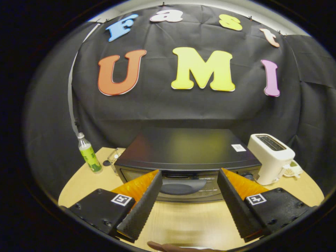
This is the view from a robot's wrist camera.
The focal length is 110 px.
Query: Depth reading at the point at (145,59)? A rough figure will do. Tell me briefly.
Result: Estimated at 53 cm.
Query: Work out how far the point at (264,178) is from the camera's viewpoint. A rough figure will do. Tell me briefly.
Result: Maybe 25 cm.
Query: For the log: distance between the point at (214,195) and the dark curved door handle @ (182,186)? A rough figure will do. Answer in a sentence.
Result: They're about 13 cm apart.
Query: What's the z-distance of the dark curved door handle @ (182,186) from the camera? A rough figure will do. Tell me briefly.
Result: Depth: 17 cm.
